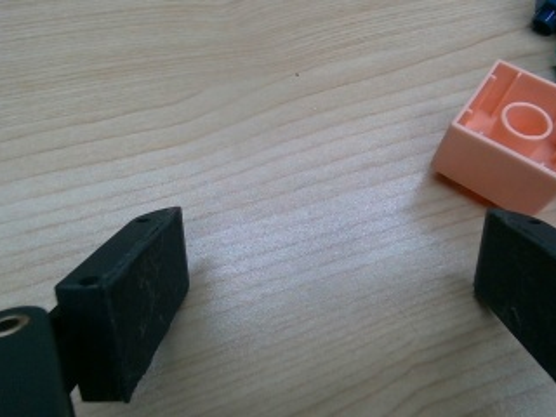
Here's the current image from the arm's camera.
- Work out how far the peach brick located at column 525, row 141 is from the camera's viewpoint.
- 3.7 inches
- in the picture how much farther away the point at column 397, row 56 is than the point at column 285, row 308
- 1.7 inches
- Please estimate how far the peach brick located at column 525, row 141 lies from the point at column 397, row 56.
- 2.6 inches
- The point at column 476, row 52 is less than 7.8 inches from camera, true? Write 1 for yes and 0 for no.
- 1
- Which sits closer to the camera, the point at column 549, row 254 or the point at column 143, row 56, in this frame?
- the point at column 549, row 254
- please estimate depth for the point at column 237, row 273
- 4.1 inches
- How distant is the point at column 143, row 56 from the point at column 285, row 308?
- 4.4 inches
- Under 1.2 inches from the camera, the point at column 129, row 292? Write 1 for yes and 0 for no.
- 0
